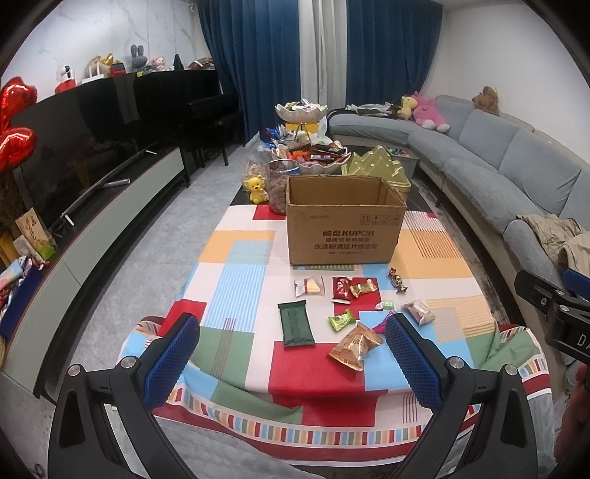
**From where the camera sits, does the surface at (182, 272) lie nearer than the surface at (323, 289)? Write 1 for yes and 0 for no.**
0

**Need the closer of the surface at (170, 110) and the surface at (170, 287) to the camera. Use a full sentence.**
Of the surface at (170, 110) and the surface at (170, 287), the one in front from the camera's view is the surface at (170, 287).

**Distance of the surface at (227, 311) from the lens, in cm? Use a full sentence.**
Relative to the camera, the surface at (227, 311) sits at a depth of 41.9 centimeters.

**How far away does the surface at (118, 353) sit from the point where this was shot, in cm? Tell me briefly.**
The scene depth at the surface at (118, 353) is 70.1 centimeters.

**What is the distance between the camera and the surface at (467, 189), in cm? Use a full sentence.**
The photo places the surface at (467, 189) at a depth of 95.7 centimeters.

